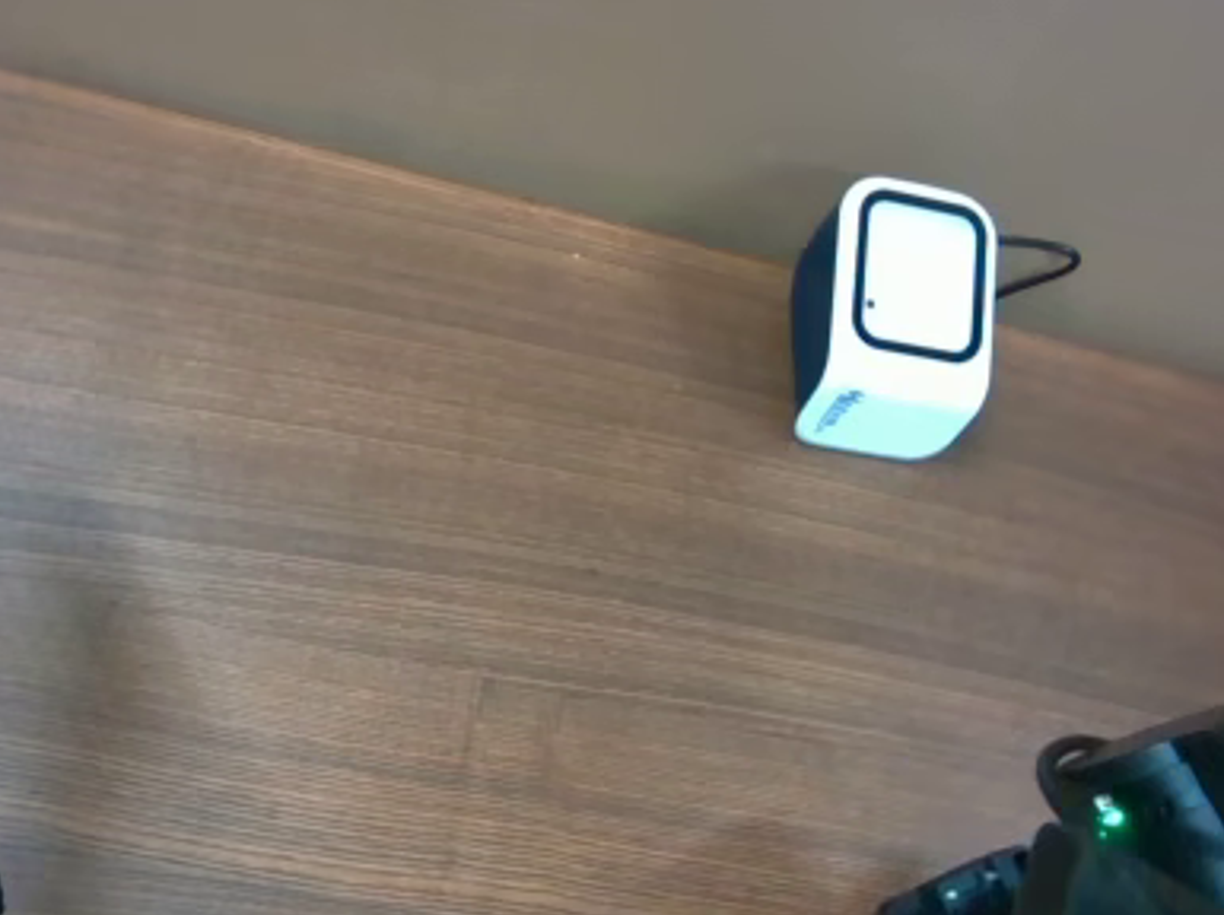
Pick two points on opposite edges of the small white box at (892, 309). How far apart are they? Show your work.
Real size ≈ 13.9 cm
Edges: (886, 455), (899, 182)
Size in pixels = √((899 − 886)² + (455 − 182)²) = 273 px
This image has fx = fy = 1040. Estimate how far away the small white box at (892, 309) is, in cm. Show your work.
Distance from the camera = focal length × real size / size in pixels = 1040 × 13.9 / 273 = 53.0 cm
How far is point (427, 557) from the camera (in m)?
0.482
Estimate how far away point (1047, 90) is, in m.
0.500
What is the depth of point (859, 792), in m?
0.477
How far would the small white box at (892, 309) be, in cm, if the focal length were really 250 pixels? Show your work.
Distance from the camera = focal length × real size / size in pixels = 250 × 13.9 / 273 = 12.7 cm
